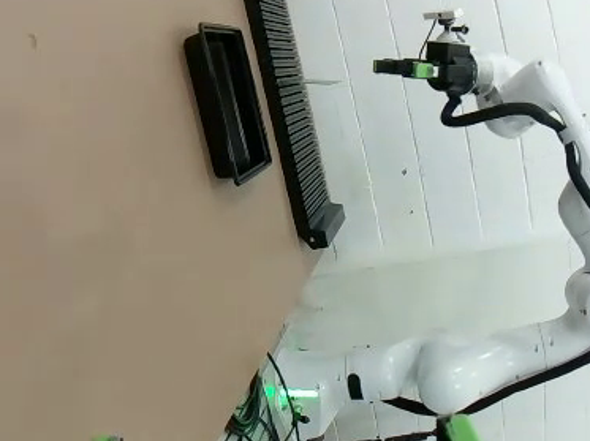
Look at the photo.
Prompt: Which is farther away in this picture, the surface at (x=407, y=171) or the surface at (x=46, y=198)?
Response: That would be the surface at (x=407, y=171).

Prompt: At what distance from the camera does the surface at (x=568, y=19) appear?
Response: 179.1 cm from the camera.

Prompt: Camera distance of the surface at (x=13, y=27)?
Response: Close to 35.1 cm.

